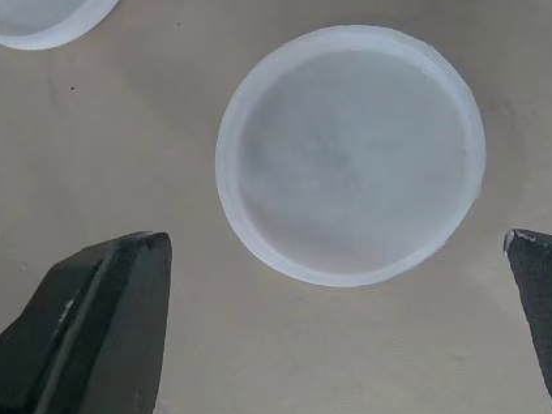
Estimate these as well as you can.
<question>camera to the spot at pixel x=394, y=320 distance pls
(Unit: mm) A rough figure will do. Number only.</question>
<answer>125</answer>
<question>I want to know how far the spot at pixel x=97, y=340 is from the camera. (Unit: mm) A rough figure will do. Number only.</question>
<answer>64</answer>
<question>Where along the depth axis is the spot at pixel x=312, y=382, counting from the camera (mm)? A rough figure will do. Number only.</question>
<answer>128</answer>
<question>What's the as-the-crow-flies distance from the spot at pixel x=97, y=340 to the spot at pixel x=95, y=218 (mm)? A rough figure will do. Number only.</question>
<answer>90</answer>
